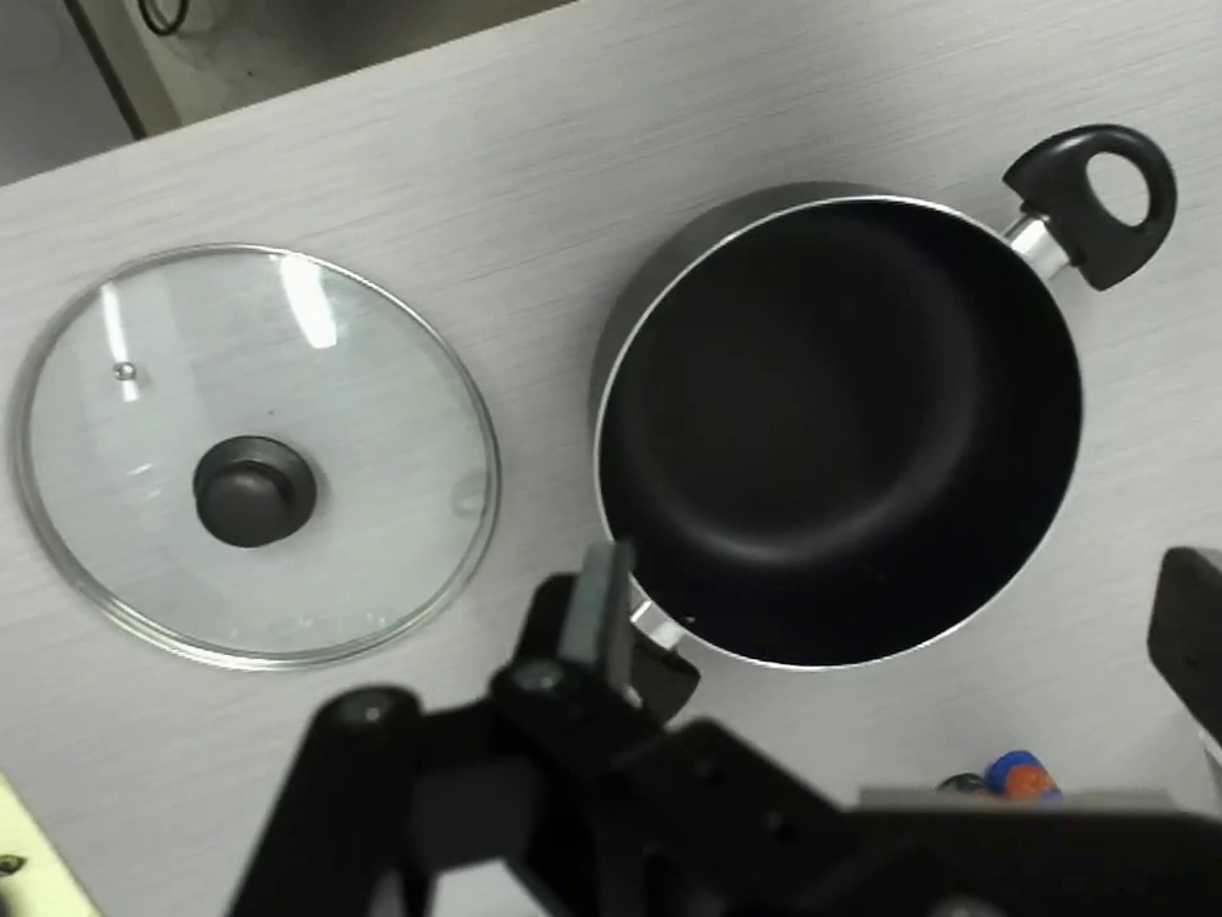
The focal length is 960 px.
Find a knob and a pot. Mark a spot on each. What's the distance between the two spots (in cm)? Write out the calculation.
Knob: pixel (254, 481), depth ≈ 47.4 cm
Pot: pixel (837, 396), depth ≈ 54.9 cm
Difference in the image plane ≈ 30.1 cm
Depth difference = 54.9 − 47.4 = 7.5 cm
Straight-line distance = √(difference in the image plane² + depth difference²) = √(30.1² + 7.5²) = 31.0 cm
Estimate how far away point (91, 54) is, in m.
1.143
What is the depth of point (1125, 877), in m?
0.088
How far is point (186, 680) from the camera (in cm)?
57.6
